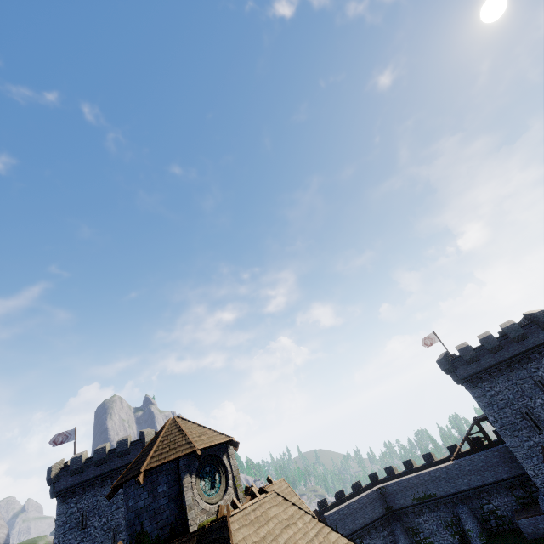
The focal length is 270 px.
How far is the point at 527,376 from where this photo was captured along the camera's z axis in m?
28.3

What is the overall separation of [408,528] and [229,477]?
34.8 meters

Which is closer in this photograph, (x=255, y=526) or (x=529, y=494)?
(x=255, y=526)

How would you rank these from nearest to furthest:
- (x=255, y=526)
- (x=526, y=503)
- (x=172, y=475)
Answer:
(x=255, y=526) → (x=172, y=475) → (x=526, y=503)

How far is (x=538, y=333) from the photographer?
2825 centimetres

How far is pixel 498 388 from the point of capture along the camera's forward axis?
96.4 feet

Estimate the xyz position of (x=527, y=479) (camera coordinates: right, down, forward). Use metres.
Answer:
(27.12, 22.06, 28.88)

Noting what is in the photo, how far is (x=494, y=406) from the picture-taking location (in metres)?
29.2

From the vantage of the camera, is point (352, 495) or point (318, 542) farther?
point (352, 495)

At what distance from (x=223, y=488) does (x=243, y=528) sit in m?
3.43

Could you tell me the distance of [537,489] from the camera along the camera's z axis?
28.3 meters

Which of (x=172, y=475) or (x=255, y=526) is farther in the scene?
(x=172, y=475)

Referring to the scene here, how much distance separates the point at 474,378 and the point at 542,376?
5.72 meters

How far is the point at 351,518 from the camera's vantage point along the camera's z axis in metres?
34.2

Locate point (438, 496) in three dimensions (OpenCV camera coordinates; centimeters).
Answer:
(1980, 2679, 3241)

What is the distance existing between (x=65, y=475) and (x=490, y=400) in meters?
48.7

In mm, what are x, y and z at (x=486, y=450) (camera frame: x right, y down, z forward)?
(24929, 20684, 31594)

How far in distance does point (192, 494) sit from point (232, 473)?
8.52 ft

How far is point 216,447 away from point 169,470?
2625 mm

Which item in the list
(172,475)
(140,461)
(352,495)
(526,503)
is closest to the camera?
(172,475)

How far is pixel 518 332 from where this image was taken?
94.5 ft

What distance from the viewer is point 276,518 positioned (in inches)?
453

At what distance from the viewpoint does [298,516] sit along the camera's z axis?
12.0m
